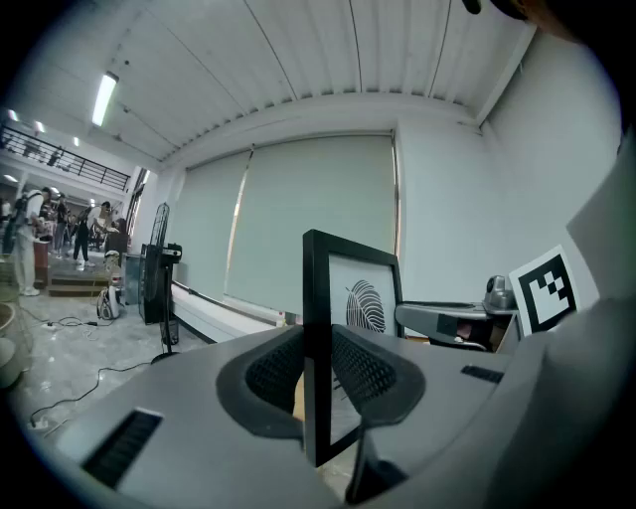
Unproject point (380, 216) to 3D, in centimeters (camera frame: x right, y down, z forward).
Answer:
(64.8, -39.6, 151.4)

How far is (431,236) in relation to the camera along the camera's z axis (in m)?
1.138

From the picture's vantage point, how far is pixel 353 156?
1661 mm

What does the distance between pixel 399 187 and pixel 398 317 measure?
1710mm

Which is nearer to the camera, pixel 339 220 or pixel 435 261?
pixel 435 261

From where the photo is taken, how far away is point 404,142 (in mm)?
1277

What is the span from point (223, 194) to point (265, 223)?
1127 millimetres

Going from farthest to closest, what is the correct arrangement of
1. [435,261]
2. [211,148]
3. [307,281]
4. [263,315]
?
1. [211,148]
2. [263,315]
3. [435,261]
4. [307,281]

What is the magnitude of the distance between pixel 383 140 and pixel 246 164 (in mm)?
2054

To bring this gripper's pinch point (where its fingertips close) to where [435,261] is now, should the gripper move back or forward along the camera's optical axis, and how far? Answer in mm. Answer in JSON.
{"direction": "forward", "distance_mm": 997}

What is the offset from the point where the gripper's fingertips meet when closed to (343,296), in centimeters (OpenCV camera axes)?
(1.3, -1.6, 1.7)

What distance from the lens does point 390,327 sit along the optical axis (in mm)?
150

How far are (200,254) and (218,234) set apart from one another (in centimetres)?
54.7

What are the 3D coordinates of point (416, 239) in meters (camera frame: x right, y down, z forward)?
(0.847, -0.124, 1.171)

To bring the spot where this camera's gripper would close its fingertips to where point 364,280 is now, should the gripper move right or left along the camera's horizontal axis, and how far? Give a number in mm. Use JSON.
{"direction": "right", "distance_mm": 36}

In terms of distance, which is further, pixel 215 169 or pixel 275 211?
pixel 215 169

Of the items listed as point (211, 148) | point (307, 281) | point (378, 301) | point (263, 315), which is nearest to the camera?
point (307, 281)

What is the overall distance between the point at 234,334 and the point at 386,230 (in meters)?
2.103

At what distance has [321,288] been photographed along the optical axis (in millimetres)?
116

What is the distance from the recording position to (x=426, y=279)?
3.648ft

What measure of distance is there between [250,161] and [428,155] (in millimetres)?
2446

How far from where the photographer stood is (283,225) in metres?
1.779

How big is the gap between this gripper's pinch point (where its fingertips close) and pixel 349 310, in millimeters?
26

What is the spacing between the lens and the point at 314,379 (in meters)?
0.101

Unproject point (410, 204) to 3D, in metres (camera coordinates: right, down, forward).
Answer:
(0.835, -0.448, 1.213)

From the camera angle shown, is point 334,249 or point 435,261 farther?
point 435,261

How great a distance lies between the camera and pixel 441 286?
3.503 feet
